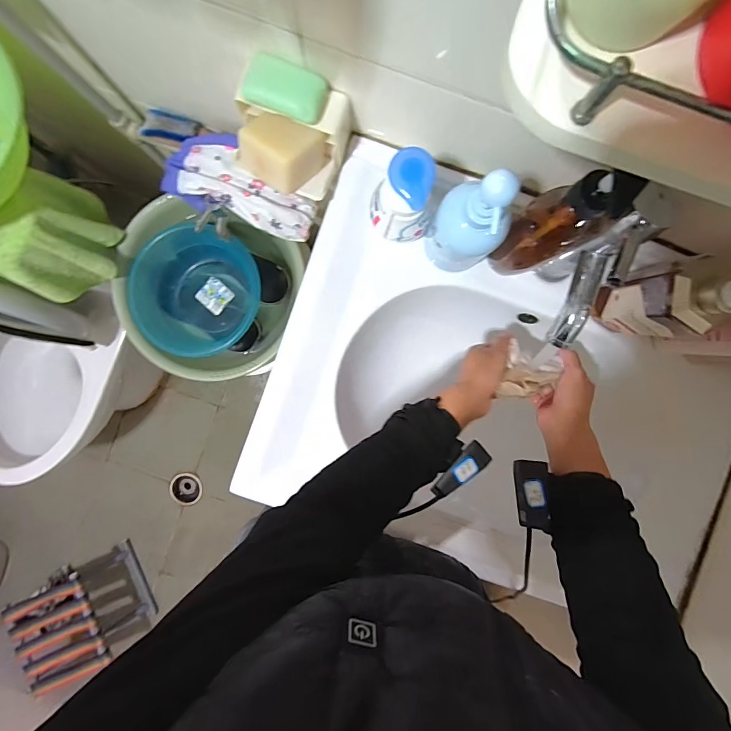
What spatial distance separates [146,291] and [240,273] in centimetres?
17.5

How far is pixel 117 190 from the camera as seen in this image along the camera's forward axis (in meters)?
1.202

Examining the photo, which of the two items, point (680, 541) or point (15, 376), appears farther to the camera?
point (15, 376)

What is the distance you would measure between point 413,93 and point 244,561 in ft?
1.709

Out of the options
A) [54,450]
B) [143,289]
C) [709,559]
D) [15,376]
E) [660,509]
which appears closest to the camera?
[709,559]

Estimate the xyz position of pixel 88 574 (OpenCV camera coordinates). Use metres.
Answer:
(-0.972, 0.732, 1.376)

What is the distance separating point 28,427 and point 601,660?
139.5 centimetres

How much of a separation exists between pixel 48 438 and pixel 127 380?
26.2 centimetres

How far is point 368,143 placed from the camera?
0.494 metres

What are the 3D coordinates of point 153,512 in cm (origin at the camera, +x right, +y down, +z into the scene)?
(-77.2, 53.7, 143.1)

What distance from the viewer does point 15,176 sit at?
1.842ft

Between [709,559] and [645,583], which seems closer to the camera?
[645,583]

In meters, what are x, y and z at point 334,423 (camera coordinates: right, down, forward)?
(-0.041, 0.079, 0.529)

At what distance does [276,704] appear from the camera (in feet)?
0.496

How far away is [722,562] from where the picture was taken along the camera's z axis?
491 millimetres

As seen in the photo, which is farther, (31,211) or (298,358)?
(31,211)

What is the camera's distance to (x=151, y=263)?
2.433ft

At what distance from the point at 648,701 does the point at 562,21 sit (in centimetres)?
46.2

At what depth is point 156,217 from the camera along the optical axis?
2.512 feet

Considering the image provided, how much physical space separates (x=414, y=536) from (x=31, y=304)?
745 millimetres

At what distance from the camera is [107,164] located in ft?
3.642

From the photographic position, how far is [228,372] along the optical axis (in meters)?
0.787

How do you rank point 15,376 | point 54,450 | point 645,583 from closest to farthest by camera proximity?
point 645,583 < point 54,450 < point 15,376
